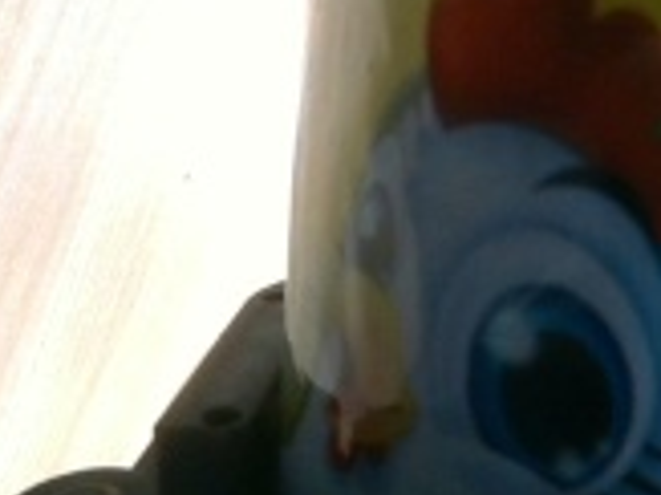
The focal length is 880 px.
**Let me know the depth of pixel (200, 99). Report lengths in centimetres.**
Its depth is about 24.6 cm.

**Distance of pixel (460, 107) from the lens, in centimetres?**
6.3 cm from the camera.

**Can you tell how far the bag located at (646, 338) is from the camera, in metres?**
The depth is 0.057 m.

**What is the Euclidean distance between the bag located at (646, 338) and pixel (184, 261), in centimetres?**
The distance is about 21.8 cm.

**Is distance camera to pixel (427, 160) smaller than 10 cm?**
yes

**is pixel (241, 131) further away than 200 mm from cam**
yes

